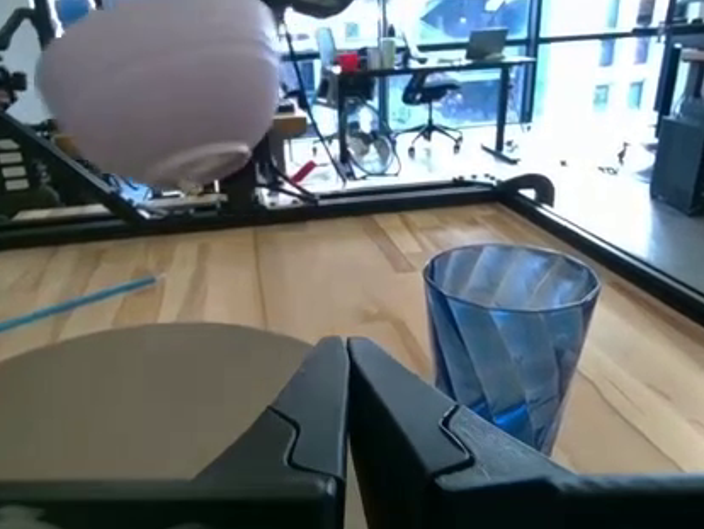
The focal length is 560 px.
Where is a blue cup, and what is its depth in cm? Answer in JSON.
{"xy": [512, 293], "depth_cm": 31.5}
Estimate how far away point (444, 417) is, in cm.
7.3
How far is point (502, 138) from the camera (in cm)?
424.9
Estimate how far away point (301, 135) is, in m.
1.71
